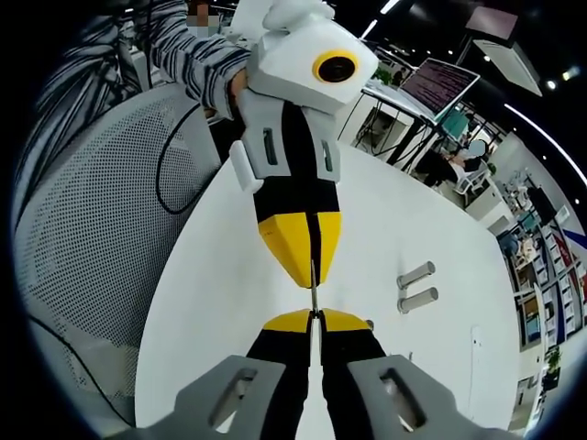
Prompt: Estimate how far the spot at pixel <174, 158> lies from the spot at pixel <288, 290> in the physical scene.
a) 22.7 cm
b) 38.5 cm
c) 13.4 cm
Response: a)

Prompt: Estimate the distance between the camera and the spot at pixel <260, 161>.
a) 3.3 cm
b) 10.0 cm
c) 5.7 cm
d) 17.5 cm
Response: b)

Prompt: How much farther into the scene does the spot at pixel <288, 290> lie than the spot at pixel <290, 326>?
a) 22.6 cm
b) 13.1 cm
Response: b)

